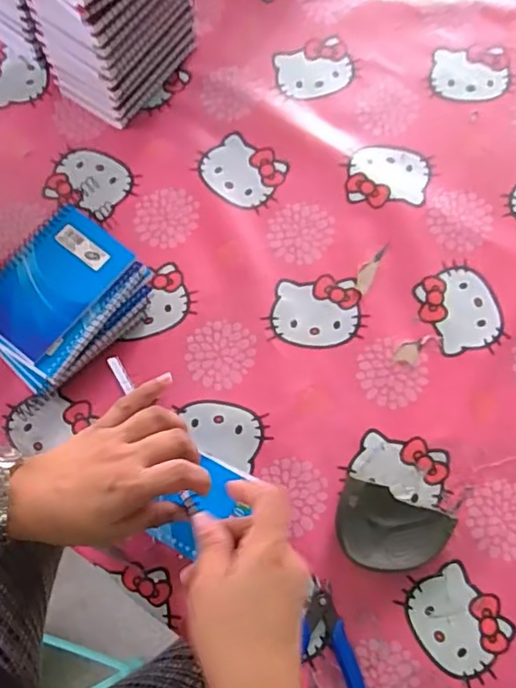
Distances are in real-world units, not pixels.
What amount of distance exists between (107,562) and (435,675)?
0.28m

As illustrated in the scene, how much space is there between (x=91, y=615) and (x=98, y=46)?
3.103ft

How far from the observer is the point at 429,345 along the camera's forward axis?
56.9cm

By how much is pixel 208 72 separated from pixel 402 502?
0.48 metres

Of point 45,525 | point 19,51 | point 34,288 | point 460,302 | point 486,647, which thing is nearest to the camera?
point 45,525

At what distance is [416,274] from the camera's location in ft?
1.97

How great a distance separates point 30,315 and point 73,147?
0.22m

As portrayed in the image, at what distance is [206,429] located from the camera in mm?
520

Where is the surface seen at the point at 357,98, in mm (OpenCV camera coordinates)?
(95, -239, 688)

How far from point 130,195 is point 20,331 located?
0.19 metres

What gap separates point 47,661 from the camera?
1.02 m

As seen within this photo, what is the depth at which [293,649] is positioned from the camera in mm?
296

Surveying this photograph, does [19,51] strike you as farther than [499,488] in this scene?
Yes

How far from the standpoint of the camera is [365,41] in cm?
71.6

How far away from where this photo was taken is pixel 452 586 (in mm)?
475

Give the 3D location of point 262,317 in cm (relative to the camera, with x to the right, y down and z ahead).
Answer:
(0.1, -1.9, 57.1)

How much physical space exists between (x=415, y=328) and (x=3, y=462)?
0.38 metres

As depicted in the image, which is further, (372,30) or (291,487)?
(372,30)

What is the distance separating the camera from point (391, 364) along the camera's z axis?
55.9 centimetres

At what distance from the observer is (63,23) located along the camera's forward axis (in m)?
0.58

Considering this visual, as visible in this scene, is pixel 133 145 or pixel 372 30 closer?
pixel 133 145

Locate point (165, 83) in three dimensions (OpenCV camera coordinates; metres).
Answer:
(-0.101, -0.258, 0.671)

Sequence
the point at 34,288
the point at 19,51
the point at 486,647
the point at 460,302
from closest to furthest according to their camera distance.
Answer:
the point at 486,647 < the point at 34,288 < the point at 460,302 < the point at 19,51
